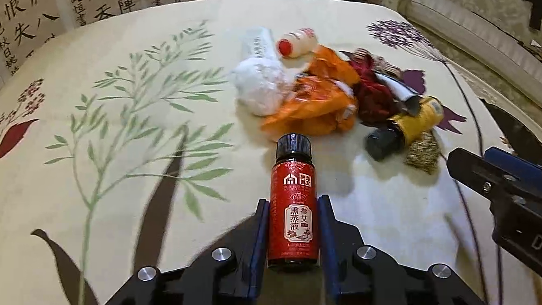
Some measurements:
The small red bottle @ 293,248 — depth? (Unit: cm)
9.9 cm.
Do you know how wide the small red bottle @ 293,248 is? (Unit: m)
0.021 m.
